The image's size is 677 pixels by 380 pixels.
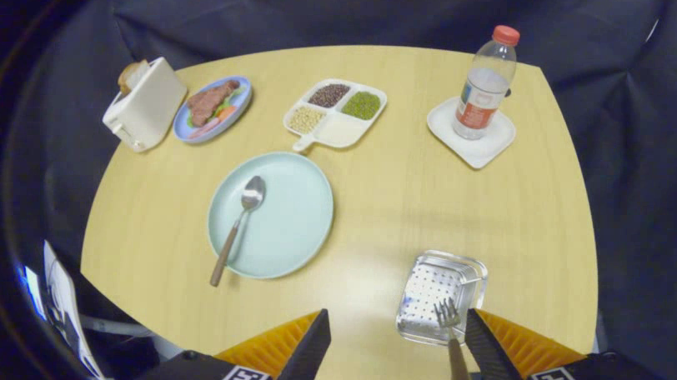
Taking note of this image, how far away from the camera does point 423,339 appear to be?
267mm

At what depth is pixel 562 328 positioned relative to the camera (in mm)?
231

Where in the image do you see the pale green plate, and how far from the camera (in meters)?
(301,228), 0.382 meters

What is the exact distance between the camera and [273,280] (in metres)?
0.35

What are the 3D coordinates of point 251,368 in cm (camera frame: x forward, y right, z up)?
(7.7, -4.0, -7.6)

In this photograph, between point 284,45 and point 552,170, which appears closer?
point 552,170

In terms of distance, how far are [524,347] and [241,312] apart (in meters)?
0.37

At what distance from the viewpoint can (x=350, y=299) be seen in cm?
32.3

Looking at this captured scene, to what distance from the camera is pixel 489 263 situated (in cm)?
31.0

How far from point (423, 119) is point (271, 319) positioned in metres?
0.45

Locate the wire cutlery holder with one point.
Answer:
(443, 296)

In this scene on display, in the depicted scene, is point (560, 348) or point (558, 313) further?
point (558, 313)

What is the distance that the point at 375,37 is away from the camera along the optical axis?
2.164 feet

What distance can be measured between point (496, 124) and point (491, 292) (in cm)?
33.3

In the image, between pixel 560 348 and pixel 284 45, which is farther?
pixel 284 45

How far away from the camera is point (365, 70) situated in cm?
55.0

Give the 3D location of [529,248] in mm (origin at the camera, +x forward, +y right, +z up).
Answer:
(307, 269, -98)

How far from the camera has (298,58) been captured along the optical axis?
624 mm

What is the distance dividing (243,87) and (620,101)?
3.491 feet
